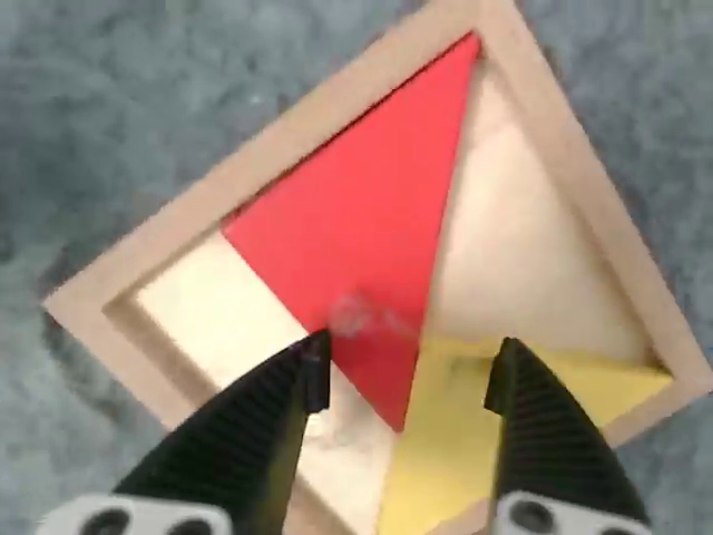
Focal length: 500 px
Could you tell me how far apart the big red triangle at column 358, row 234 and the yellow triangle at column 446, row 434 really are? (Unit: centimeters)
6.3 centimeters or so.
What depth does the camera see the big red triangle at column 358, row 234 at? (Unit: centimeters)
Maybe 12.2 centimeters.
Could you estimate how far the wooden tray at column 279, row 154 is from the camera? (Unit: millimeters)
About 114 millimeters.
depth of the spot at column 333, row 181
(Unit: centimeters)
I'd estimate 11.8 centimeters.
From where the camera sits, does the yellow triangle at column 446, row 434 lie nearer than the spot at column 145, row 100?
nope
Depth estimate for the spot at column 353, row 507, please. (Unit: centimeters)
14.9 centimeters or so.
